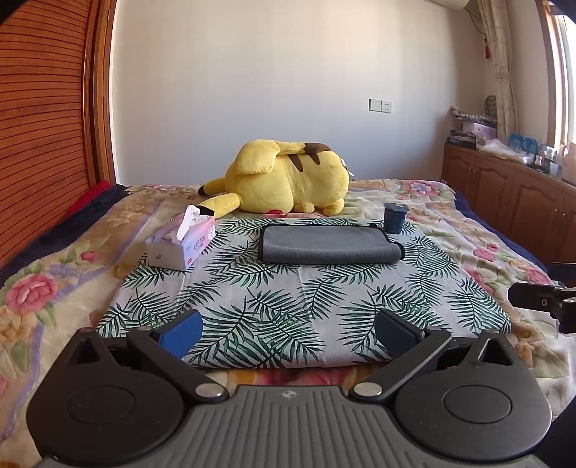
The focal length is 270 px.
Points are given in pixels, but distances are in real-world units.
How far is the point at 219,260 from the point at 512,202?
152.0 centimetres

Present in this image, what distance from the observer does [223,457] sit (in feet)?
0.126

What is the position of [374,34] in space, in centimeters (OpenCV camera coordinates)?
(57.4, -147.0, 131.9)

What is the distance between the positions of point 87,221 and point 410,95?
198.2 cm

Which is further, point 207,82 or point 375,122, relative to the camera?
point 375,122

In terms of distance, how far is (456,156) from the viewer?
1585 millimetres

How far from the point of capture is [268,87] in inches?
58.65

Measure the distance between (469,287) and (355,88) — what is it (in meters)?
1.576

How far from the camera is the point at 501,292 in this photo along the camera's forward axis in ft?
1.429

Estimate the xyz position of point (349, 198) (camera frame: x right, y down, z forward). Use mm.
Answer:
(210, -183, 930)

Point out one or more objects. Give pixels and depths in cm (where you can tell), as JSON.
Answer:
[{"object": "bed", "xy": [54, 274]}, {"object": "leaf-print cloth", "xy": [288, 310], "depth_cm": 38.2}]

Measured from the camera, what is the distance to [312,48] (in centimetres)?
137.2

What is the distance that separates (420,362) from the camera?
7.0 cm

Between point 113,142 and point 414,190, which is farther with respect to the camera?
point 113,142

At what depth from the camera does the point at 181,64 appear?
134.7 cm

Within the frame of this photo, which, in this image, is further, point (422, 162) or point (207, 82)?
point (422, 162)

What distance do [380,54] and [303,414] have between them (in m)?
2.012

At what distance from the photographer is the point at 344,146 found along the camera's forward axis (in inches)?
67.06
